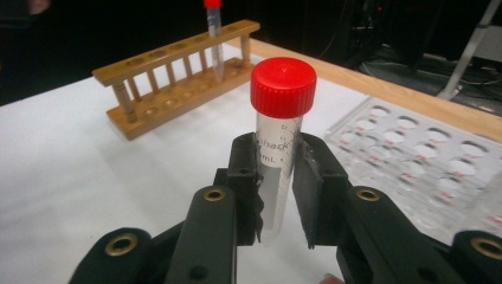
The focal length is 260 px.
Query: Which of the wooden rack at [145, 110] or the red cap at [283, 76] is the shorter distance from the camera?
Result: the red cap
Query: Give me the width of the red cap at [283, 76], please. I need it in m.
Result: 0.016 metres
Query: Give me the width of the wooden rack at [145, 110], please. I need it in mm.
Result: 90 millimetres
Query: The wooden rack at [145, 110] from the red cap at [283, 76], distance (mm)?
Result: 326 millimetres
